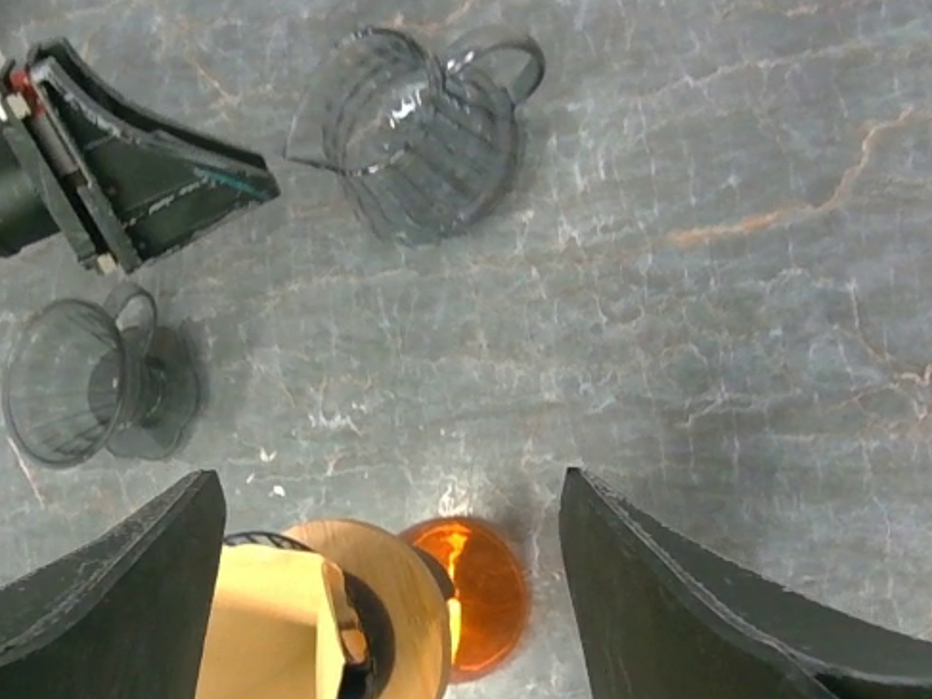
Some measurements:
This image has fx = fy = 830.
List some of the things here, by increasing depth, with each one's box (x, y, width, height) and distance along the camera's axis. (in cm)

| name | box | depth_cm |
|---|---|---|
| clear pitcher | [285, 27, 260, 218] | 42.0 |
| orange cup | [400, 517, 130, 167] | 45.5 |

